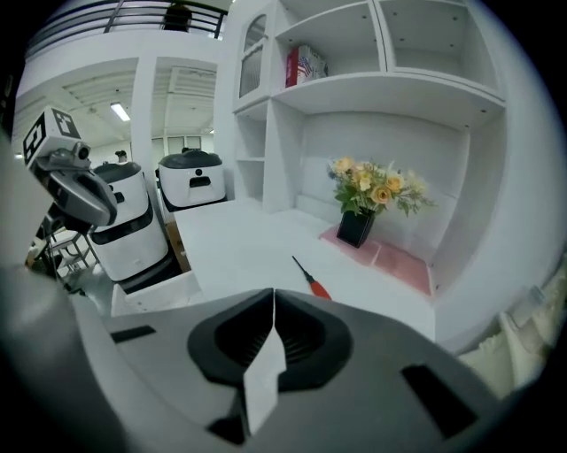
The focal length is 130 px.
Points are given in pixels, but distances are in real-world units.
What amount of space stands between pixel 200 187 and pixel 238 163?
0.47 meters

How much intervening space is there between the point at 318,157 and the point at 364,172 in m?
0.42

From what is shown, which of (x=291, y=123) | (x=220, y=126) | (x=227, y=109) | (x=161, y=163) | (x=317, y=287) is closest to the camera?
(x=317, y=287)

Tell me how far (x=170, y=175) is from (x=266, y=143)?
81.6 cm

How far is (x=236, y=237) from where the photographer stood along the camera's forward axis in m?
0.45

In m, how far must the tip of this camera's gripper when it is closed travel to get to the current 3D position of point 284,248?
0.32

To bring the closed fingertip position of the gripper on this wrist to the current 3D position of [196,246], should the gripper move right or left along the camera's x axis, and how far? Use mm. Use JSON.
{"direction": "left", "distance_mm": 247}

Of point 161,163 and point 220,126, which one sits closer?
point 161,163

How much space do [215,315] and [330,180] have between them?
0.66m

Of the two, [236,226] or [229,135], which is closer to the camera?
[236,226]

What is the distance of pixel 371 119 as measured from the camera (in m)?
0.37

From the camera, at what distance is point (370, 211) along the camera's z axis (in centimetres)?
36.4

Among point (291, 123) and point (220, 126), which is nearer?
point (291, 123)

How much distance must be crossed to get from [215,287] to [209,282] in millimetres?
23

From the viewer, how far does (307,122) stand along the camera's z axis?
56.8 centimetres

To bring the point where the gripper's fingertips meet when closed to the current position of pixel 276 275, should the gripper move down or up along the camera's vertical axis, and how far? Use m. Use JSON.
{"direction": "down", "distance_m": 0.070}

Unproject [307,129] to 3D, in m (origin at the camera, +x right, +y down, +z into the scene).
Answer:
(0.161, -0.492, 0.585)

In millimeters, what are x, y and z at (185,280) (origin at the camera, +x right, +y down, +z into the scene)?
(-266, 162, 332)

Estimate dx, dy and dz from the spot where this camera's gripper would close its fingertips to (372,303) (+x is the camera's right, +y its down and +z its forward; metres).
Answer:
(0.228, 0.125, 0.135)

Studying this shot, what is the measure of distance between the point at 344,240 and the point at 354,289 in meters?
0.20

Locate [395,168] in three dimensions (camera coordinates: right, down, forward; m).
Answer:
(0.446, -0.215, 0.378)

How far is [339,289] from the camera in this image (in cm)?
28.1

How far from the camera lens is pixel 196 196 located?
0.96 meters

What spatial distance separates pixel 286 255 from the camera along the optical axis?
0.39 m

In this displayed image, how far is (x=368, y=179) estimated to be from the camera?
238 millimetres

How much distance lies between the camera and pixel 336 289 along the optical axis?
0.923 feet

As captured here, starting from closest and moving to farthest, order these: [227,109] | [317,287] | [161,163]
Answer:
[317,287] < [161,163] < [227,109]
